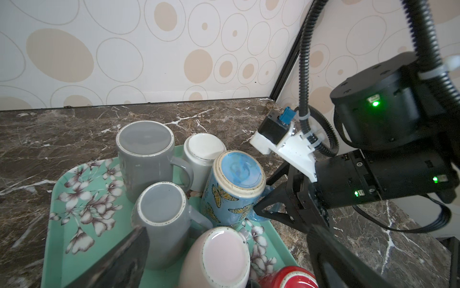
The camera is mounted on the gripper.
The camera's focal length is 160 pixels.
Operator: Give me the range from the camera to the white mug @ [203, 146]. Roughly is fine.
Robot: 302 mm
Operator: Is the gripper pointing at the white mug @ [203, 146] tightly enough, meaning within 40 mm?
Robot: no
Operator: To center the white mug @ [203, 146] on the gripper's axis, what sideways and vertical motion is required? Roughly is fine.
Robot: 45 mm left; 53 mm down
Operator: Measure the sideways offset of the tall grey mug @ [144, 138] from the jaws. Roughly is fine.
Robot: 121 mm left
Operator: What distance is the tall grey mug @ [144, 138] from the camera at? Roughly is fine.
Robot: 233 mm
